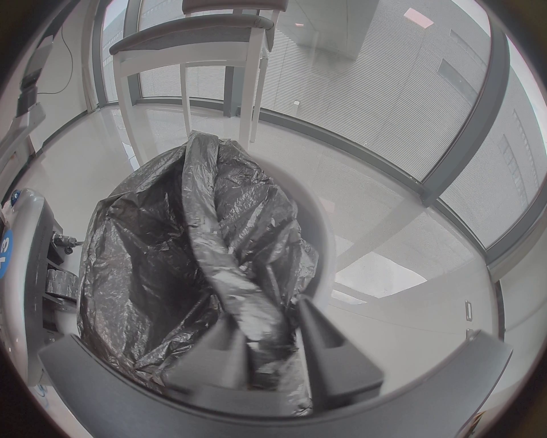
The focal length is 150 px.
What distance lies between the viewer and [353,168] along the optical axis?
734mm

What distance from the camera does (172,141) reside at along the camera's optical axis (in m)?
0.605

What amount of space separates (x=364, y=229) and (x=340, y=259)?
0.177m

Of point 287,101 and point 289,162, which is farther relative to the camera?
point 287,101

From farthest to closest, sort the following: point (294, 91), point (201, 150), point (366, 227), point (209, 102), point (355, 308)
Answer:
point (209, 102)
point (294, 91)
point (366, 227)
point (355, 308)
point (201, 150)

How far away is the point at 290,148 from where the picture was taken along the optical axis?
28.26 inches

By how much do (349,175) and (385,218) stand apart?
274mm

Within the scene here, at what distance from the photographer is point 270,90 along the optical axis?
784 mm

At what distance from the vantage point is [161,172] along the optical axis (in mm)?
122

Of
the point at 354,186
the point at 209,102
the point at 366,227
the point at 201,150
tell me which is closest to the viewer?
the point at 201,150

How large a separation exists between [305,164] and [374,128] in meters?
0.579

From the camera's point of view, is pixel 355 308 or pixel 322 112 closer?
pixel 355 308

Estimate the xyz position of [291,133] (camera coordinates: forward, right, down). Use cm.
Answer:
(85.2, 11.8, -54.2)

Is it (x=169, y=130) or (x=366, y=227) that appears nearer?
(x=366, y=227)

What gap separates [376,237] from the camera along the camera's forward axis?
0.458 m

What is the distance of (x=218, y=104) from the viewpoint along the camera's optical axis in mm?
887

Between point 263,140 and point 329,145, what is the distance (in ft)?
1.439

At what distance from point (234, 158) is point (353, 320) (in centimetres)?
40.9

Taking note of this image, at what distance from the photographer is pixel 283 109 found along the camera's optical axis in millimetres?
849

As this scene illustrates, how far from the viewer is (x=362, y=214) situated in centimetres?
51.5

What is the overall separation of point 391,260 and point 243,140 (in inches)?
23.29

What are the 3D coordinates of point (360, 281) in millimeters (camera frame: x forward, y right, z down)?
(351, 240, 169)

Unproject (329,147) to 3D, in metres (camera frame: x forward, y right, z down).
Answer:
(0.840, 0.356, -0.451)
